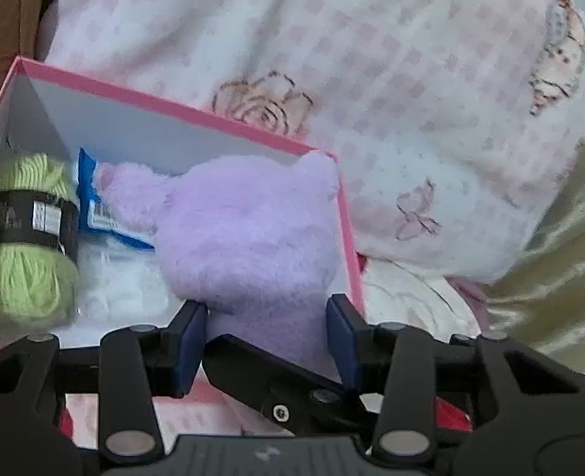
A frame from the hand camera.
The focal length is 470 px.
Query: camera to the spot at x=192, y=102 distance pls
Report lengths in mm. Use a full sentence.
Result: The spot at x=192, y=102 lies at roughly 366 millimetres from the camera.
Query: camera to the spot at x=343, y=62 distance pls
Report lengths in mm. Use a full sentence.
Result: The spot at x=343, y=62 lies at roughly 379 millimetres from the camera.
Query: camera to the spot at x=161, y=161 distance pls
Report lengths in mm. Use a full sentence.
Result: The spot at x=161, y=161 lies at roughly 391 millimetres from the camera.
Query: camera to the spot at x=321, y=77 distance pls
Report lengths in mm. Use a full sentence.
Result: The spot at x=321, y=77 lies at roughly 386 millimetres from the camera.
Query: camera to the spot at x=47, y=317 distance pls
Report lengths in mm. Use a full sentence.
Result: The spot at x=47, y=317 lies at roughly 266 millimetres from the camera.
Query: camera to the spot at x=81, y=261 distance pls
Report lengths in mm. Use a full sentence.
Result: The spot at x=81, y=261 lies at roughly 323 millimetres from the camera.
